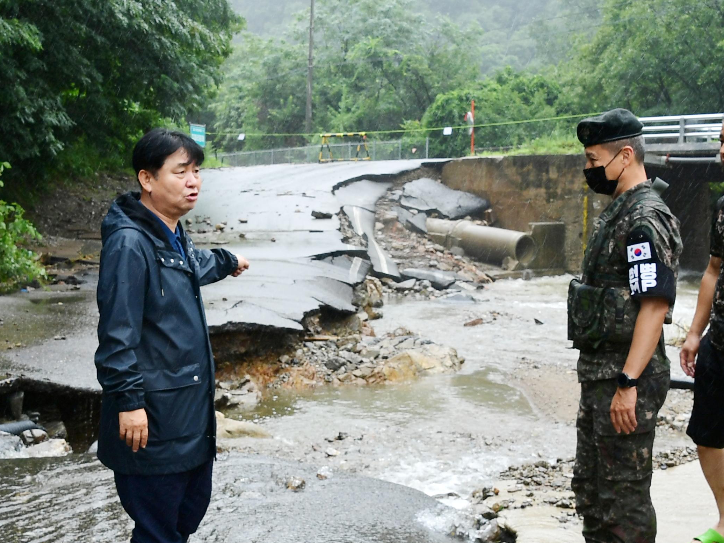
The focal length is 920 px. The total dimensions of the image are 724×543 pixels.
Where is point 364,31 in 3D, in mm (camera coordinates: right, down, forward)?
(171, -16157, 63157)

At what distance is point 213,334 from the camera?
359 inches

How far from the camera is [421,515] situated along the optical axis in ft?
15.4

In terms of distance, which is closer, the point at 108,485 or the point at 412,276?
the point at 108,485

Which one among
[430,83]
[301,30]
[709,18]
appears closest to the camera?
[709,18]

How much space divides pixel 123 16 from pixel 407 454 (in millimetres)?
10814

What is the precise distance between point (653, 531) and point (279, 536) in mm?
1676

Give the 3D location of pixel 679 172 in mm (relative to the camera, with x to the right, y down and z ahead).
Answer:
(7811, -2430, 23028)

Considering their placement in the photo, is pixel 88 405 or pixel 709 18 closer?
pixel 88 405

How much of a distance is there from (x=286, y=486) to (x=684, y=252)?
2190cm

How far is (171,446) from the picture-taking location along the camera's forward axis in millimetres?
3011

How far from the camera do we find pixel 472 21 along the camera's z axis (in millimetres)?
70369

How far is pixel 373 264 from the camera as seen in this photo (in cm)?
1772

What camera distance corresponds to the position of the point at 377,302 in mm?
15234

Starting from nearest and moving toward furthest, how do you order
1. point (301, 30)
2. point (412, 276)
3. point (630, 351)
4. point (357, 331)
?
point (630, 351) → point (357, 331) → point (412, 276) → point (301, 30)

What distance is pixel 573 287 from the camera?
3.51 meters

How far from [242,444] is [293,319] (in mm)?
3979

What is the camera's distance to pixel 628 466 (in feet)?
10.9

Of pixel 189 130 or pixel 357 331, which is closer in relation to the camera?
pixel 357 331

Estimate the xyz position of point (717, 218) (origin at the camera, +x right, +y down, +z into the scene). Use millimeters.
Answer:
(1597, -236, 4196)

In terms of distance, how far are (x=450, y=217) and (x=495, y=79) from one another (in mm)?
22346

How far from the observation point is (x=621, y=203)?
134 inches

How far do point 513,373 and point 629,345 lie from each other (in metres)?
6.92
